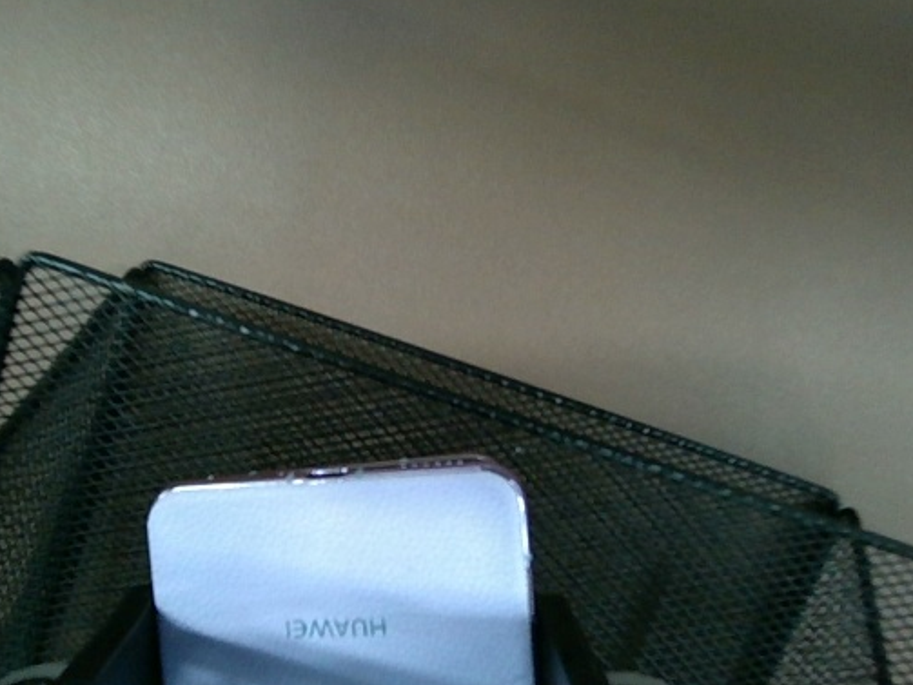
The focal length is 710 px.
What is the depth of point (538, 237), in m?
0.227
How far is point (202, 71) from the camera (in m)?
0.223
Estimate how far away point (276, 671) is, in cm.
13.6
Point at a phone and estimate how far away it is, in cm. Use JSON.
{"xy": [343, 607], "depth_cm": 13.6}
